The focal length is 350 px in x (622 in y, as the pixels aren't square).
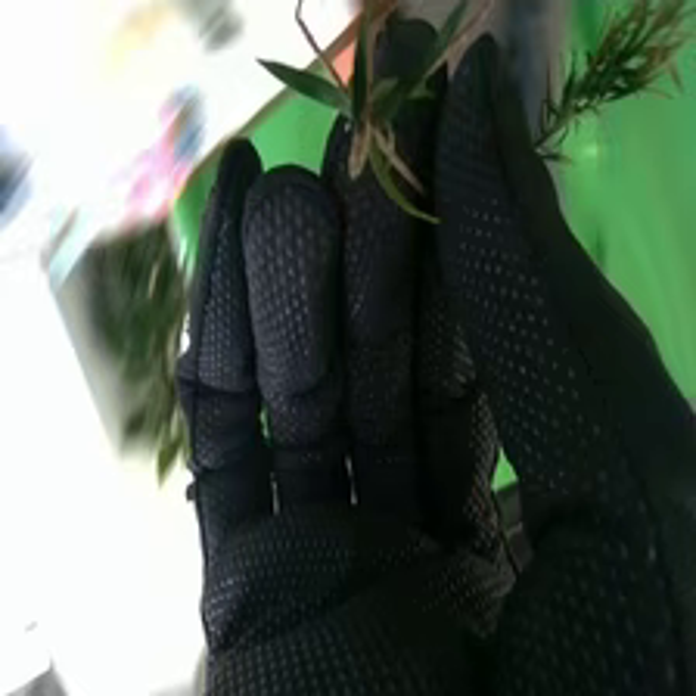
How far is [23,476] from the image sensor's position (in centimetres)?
299.0

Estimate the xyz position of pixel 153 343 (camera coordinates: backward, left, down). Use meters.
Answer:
(-2.916, 1.650, -0.010)

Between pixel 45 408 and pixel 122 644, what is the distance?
1.39m

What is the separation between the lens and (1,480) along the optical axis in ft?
9.78

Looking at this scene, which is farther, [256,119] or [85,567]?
[85,567]

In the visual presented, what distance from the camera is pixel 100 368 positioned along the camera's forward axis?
2.92 metres

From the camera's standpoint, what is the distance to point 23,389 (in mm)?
2881

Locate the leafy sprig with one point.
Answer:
(371,107)

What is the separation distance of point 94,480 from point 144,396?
637 millimetres

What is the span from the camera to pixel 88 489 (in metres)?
3.04

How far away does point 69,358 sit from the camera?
288.3cm

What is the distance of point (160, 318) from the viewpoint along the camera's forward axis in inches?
113.86

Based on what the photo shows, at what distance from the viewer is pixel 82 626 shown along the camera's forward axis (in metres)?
3.22

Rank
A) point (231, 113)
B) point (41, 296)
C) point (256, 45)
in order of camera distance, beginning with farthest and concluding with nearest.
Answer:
point (41, 296) → point (231, 113) → point (256, 45)

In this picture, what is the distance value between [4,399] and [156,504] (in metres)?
1.28

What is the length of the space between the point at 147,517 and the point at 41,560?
982 mm

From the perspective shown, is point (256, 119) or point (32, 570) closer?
point (256, 119)

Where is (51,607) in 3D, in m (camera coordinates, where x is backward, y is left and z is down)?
(-3.187, 2.746, 1.349)
